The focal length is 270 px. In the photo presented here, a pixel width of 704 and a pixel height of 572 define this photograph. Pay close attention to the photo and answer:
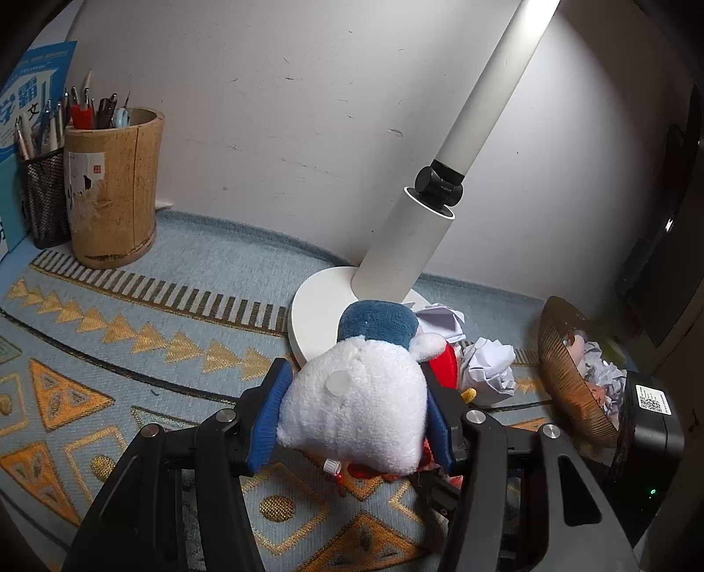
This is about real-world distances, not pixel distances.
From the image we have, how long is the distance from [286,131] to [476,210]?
0.690ft

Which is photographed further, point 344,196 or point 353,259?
point 353,259

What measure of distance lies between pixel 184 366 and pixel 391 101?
260 millimetres

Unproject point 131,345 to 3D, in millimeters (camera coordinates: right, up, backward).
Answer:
(-146, -35, -136)

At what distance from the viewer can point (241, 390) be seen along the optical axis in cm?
15.3

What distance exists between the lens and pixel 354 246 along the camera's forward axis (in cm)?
28.5

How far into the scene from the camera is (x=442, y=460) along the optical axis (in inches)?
2.65

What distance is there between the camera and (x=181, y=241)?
0.223 metres

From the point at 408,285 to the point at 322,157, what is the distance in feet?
0.447

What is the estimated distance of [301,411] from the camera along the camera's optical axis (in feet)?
0.287

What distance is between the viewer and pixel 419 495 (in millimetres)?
137

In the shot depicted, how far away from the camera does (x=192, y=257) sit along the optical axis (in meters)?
0.217

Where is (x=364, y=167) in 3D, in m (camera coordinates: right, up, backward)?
(0.014, 0.116, -0.230)

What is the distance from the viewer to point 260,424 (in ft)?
0.245

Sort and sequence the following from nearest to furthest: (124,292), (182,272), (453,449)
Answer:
(453,449) → (124,292) → (182,272)

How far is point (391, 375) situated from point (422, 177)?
0.492 feet

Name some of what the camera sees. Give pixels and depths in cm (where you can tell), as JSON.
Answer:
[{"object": "patterned blue mat", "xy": [132, 335], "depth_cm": 14.1}, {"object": "blue-and-gold patterned mat", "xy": [110, 352]}, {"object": "white wall", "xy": [286, 110], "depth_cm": 18.8}, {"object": "white lamp", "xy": [409, 247], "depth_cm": 19.6}, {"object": "bamboo pen cup", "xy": [112, 194]}]

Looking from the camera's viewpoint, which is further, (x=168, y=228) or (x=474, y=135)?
(x=168, y=228)
